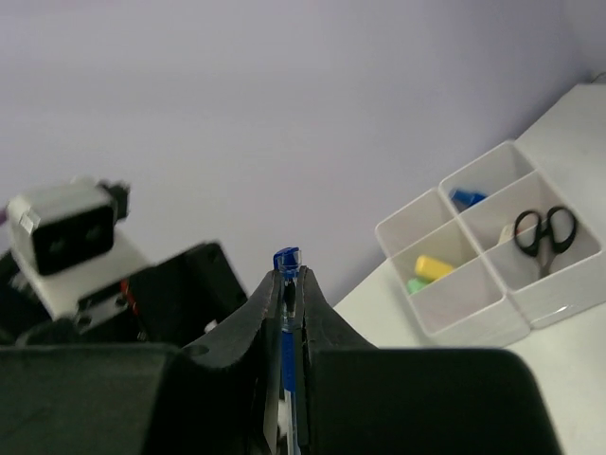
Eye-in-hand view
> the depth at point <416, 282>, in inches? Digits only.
17.3
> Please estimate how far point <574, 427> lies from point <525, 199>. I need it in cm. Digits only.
22.6
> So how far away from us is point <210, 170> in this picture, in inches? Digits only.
22.2
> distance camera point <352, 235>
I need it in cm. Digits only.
65.9
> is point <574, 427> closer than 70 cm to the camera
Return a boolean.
True
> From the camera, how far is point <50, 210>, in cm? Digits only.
16.9
